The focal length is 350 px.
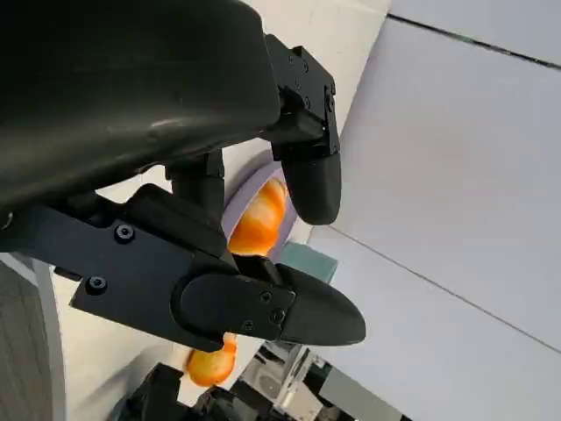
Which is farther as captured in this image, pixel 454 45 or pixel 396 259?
pixel 396 259

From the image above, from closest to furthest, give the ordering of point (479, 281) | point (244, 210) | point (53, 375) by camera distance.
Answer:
point (53, 375) < point (244, 210) < point (479, 281)

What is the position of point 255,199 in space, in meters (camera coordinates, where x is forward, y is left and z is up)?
(0.343, 0.029, 0.012)

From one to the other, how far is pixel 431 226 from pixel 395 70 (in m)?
0.281

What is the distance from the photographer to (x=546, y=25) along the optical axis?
453 millimetres

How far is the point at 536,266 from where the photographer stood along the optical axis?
1.820 ft

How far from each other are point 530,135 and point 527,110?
37mm

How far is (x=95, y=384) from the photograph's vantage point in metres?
0.273

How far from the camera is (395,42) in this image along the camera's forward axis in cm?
55.5

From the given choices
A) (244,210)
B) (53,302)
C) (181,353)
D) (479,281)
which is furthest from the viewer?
(479,281)

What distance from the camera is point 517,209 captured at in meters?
0.542

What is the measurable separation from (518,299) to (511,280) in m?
0.037

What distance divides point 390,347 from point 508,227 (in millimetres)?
378

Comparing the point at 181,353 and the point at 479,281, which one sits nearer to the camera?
the point at 181,353

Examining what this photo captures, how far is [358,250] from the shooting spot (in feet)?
2.396

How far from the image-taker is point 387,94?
58.8 centimetres

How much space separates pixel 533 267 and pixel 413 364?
339mm

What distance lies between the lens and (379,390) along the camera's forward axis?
2.758 ft

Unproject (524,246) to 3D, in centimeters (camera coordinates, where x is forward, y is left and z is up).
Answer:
(55.5, -38.8, -5.7)

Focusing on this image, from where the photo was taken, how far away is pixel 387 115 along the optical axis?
1.974ft

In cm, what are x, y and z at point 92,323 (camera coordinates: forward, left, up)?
(23.4, 13.2, -7.6)

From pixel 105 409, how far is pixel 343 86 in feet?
1.653

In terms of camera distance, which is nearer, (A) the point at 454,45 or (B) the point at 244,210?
(B) the point at 244,210
